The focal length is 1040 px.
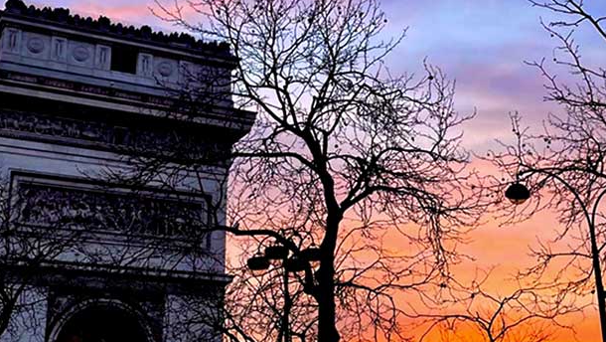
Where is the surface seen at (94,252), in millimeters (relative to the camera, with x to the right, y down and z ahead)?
(-6479, 2514, 32762)

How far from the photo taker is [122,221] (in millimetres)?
33541

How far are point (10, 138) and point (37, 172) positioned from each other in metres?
1.34

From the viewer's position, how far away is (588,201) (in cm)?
1393

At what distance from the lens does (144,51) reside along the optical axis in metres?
36.5

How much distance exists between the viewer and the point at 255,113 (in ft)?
55.4

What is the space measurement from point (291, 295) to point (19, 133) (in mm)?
15747

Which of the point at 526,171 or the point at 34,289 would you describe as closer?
the point at 526,171

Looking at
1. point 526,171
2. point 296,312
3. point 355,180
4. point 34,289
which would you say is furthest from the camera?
point 34,289

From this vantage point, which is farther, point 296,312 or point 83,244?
point 83,244

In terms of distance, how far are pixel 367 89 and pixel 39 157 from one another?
19906mm

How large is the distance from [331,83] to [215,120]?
16260 mm

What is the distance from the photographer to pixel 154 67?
36495mm

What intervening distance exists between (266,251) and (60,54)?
71.0ft

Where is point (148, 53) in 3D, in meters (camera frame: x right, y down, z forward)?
(-5.43, -4.15, 36.61)

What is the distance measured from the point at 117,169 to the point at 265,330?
1071 cm

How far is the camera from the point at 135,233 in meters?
32.7

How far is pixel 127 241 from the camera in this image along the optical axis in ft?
106

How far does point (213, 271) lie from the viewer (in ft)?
110

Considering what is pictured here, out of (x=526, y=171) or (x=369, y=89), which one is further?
(x=369, y=89)

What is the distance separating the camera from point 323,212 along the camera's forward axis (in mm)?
16479

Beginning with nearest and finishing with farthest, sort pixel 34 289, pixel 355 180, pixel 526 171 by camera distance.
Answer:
pixel 526 171, pixel 355 180, pixel 34 289

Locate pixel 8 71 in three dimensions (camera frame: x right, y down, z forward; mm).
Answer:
(-9257, -3148, 32922)
